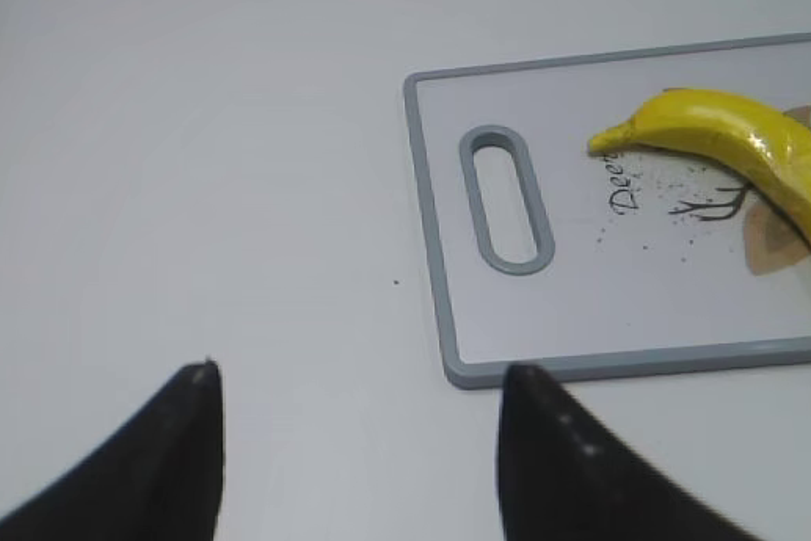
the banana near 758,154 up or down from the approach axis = Down.
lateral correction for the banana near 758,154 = Right.
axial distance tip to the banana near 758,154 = 29.1 cm.
